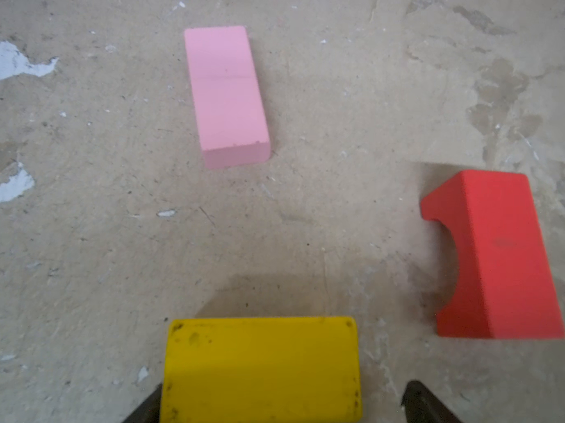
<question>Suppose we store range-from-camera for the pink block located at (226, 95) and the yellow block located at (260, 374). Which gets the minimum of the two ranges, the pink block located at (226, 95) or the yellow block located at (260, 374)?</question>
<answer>the yellow block</answer>
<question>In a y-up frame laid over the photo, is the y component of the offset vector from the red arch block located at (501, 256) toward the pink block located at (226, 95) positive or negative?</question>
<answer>positive</answer>
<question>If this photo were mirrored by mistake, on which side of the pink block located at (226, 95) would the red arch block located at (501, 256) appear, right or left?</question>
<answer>left</answer>
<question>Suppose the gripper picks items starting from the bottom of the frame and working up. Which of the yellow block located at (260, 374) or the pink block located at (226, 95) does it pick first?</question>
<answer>the yellow block</answer>
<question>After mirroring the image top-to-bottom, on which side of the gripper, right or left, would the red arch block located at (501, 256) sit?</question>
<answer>right</answer>
